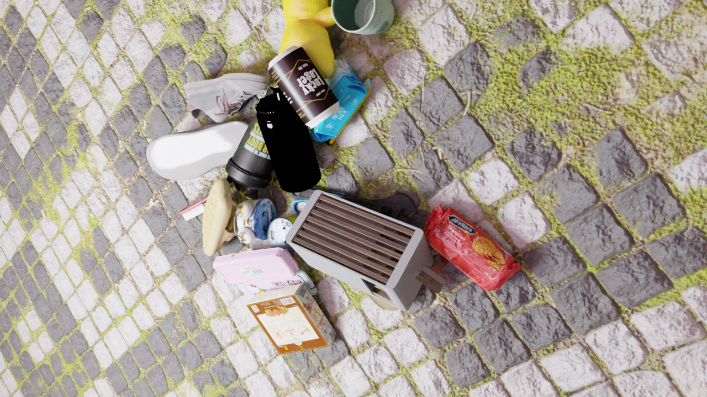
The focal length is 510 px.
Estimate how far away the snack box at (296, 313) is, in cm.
108.3
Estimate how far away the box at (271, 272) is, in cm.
109.3
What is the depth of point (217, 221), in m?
1.065
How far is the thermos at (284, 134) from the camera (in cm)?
95.7
